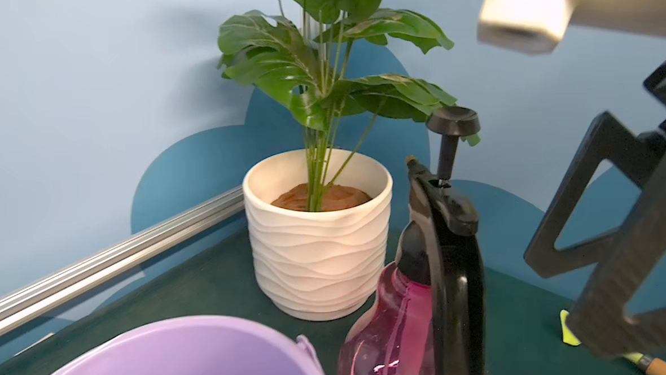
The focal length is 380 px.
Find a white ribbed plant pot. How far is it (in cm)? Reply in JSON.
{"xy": [317, 253], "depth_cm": 44.3}
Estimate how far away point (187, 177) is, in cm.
59.0
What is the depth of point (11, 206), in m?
0.437
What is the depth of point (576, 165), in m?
0.182
